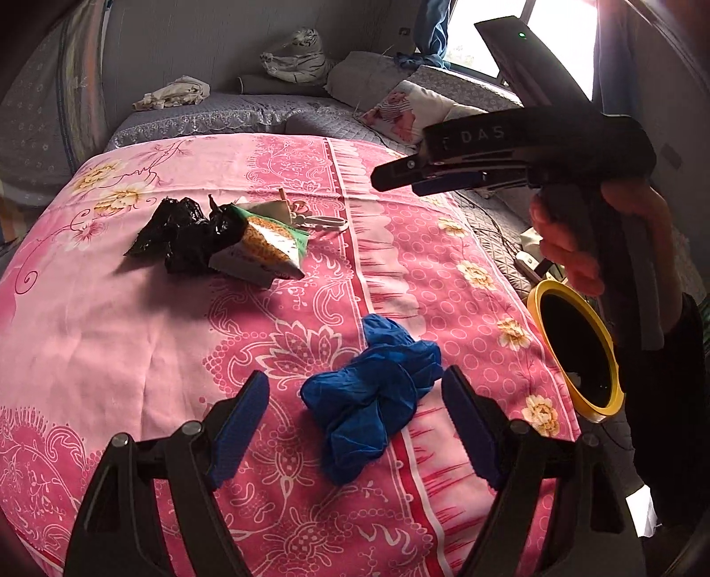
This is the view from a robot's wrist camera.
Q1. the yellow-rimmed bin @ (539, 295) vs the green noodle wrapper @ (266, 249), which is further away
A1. The more distant is the yellow-rimmed bin.

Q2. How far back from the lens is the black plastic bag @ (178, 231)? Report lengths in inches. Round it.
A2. Roughly 8in.

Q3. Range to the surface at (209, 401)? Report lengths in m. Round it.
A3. 0.15m or so.

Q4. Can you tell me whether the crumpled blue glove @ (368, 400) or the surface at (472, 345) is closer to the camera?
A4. The crumpled blue glove @ (368, 400) is closer.

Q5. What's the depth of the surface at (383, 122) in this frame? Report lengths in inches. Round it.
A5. Its depth is about 45in.

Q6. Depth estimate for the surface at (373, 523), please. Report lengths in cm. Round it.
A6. 12cm from the camera.

